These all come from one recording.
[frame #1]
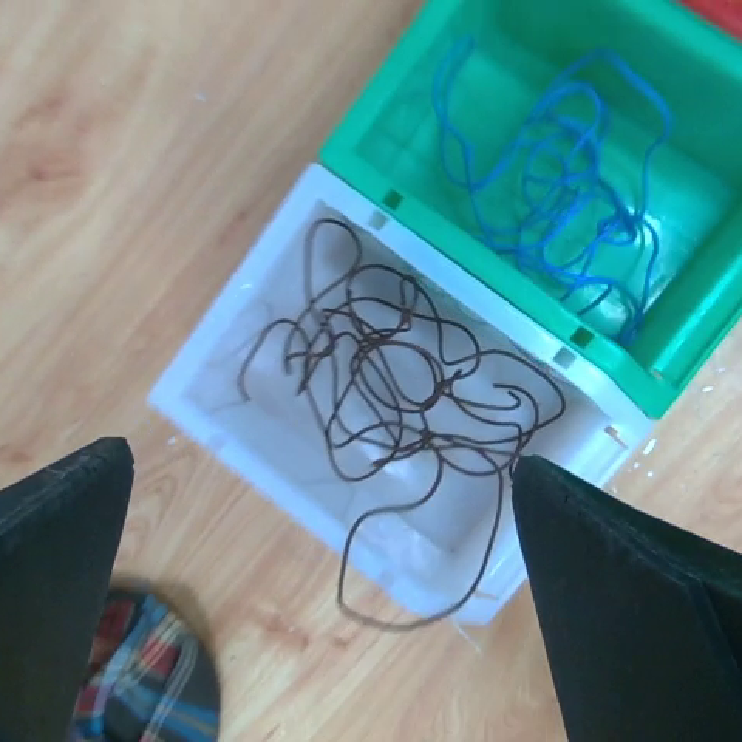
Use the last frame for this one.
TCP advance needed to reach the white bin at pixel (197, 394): 96 mm
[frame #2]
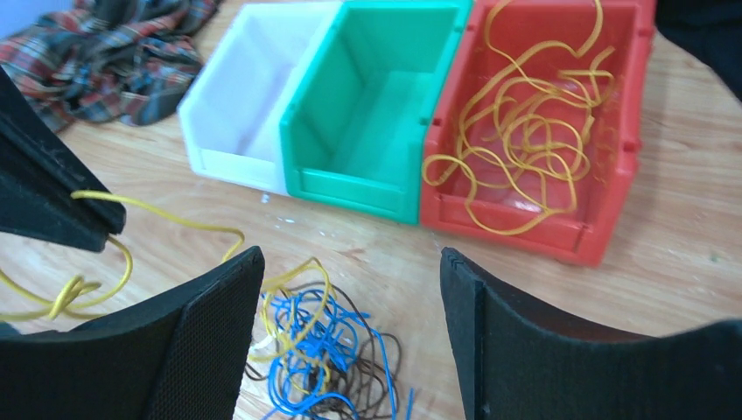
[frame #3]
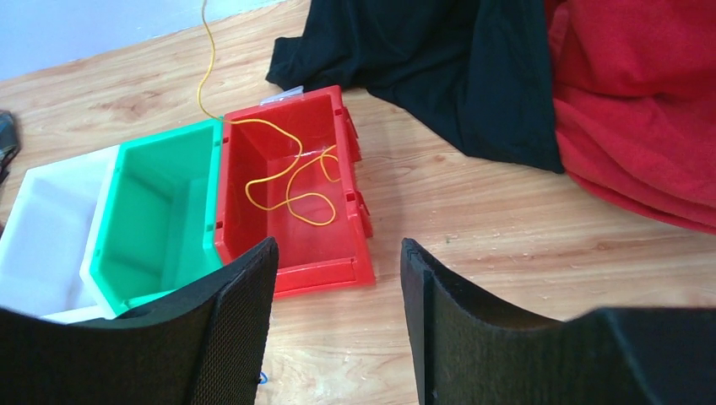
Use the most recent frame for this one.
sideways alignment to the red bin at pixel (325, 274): 19 mm to the left
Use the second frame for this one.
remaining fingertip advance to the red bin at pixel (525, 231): 66 mm
